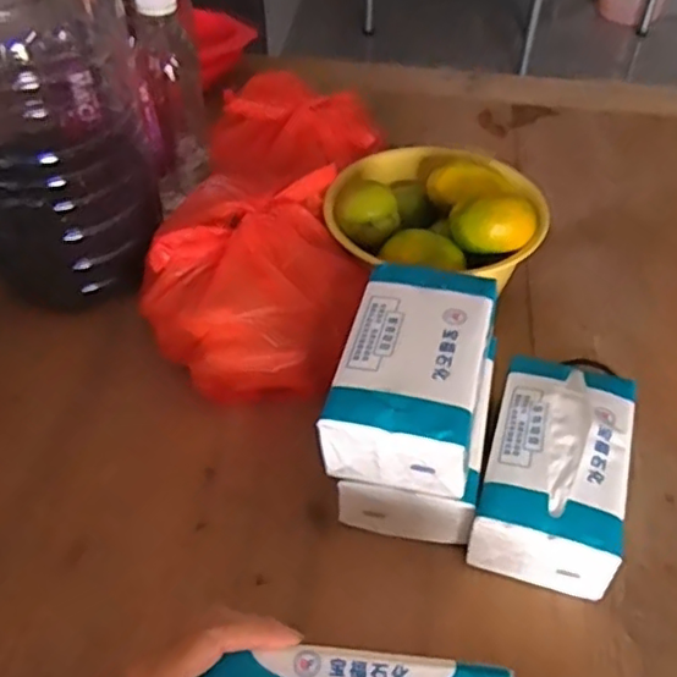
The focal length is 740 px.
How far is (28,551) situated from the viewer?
50.5 cm

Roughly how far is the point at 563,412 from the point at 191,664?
0.294 m

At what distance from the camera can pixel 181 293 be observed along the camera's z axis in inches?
23.01

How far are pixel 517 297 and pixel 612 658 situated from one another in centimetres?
34.3

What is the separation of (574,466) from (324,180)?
0.318 meters

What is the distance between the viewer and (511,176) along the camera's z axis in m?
0.643

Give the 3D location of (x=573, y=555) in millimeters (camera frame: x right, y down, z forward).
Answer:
(147, 136, 456)

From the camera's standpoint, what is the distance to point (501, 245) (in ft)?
1.957

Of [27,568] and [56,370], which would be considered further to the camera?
[56,370]

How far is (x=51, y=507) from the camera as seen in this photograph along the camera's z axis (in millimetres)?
531

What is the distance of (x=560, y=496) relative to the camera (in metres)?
0.463

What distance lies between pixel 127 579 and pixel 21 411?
184mm

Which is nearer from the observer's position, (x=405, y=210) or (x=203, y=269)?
(x=203, y=269)

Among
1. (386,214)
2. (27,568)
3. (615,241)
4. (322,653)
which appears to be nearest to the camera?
(322,653)

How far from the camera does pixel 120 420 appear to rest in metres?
0.589

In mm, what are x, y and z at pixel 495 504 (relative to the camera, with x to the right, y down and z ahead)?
(100, 106, 465)

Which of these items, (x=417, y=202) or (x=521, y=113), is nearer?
(x=417, y=202)

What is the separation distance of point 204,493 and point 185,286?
0.162m

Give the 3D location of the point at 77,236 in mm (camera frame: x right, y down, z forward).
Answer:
(-221, -85, 633)

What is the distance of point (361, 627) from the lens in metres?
0.460

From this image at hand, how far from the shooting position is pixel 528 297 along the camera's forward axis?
2.292ft

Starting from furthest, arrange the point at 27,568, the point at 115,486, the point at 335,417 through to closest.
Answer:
the point at 115,486
the point at 27,568
the point at 335,417

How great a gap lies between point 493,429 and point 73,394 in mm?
339
